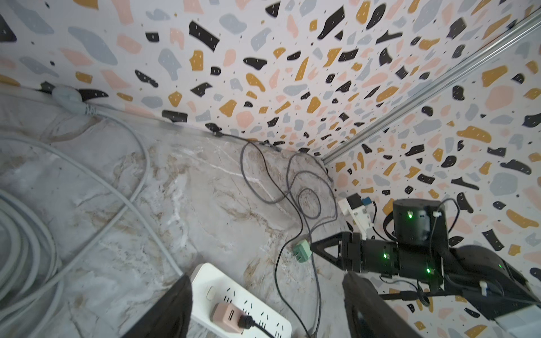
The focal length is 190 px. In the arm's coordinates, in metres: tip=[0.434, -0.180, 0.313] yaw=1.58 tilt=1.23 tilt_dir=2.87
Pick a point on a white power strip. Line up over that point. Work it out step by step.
White power strip: pixel (215, 289)
Going straight down, the gripper lands at: (144, 317)
Gap right in the picture ≈ 0.090 m
Gap up in the picture ≈ 0.039 m
Picture right, in the arm's axes = (cos(yaw), sin(yaw)) = (cos(1.58), sin(1.58)) = (-0.009, 1.000)
Picture up, in the arm's axes = (-sin(yaw), cos(yaw)) = (-1.000, -0.009)
Move = gap right × picture right + gap up × picture up = 0.090 × (-0.009, 1.000) + 0.039 × (-1.000, -0.009) = (-0.040, 0.090) m
Goal = tip + move = (0.434, -0.180) + (-0.040, 0.090) = (0.394, -0.090) m
Distance to move = √((-0.040)² + 0.090²) = 0.098 m
Lined up to begin with (within 0.02 m)? 0.098 ≥ 0.02, so no
